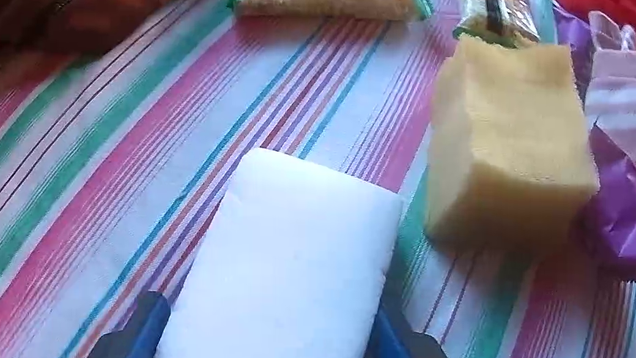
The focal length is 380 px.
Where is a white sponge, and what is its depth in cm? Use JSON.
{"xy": [279, 309], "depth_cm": 10.6}
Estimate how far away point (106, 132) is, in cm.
15.6
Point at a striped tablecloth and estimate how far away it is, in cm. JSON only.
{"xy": [43, 209], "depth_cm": 14.1}
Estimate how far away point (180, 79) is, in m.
0.168
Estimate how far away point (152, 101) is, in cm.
16.3
